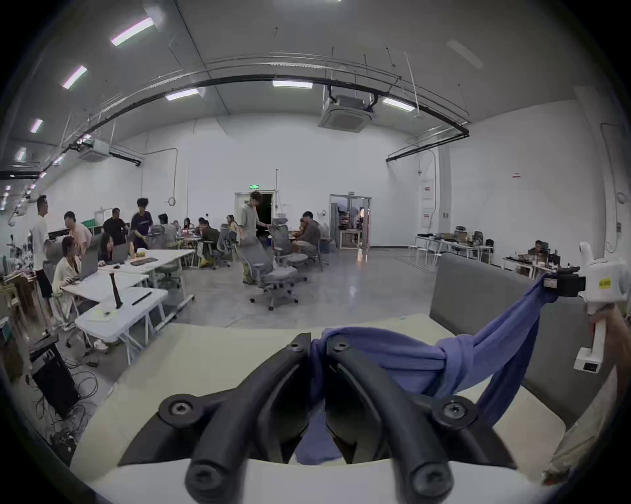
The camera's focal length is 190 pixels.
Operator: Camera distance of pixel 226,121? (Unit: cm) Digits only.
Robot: 533.8
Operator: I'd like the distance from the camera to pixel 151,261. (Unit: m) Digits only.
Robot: 1.573
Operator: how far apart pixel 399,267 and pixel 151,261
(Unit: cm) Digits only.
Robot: 519.1
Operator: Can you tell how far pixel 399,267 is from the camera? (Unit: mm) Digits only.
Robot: 4732
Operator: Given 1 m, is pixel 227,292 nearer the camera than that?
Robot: No.
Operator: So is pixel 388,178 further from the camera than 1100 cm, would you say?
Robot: No.
